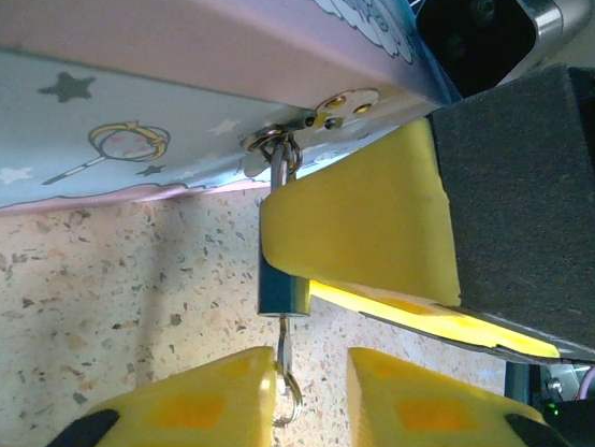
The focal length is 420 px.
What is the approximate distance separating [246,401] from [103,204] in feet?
0.227

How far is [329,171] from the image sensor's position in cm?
8.4

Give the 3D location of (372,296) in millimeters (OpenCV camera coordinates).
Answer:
(14, 14, 81)

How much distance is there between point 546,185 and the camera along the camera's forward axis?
0.071m

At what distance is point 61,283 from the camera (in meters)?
0.095

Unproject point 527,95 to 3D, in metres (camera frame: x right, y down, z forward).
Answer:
(0.042, -0.024, 0.075)

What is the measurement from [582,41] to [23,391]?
159 mm

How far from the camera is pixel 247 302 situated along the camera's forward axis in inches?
5.51

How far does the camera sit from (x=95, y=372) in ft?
0.309

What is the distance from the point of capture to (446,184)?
0.244ft

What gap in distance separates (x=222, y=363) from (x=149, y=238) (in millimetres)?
52

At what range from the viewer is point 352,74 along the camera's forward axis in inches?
3.27

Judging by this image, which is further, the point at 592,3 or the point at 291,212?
the point at 592,3

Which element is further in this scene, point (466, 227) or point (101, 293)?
point (101, 293)

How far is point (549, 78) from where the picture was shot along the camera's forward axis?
0.076 meters

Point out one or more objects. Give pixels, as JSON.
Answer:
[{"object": "tin", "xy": [124, 119]}, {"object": "key", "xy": [281, 355]}]

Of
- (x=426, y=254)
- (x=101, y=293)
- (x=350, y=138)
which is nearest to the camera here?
(x=426, y=254)

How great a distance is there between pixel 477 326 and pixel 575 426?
35.5 centimetres
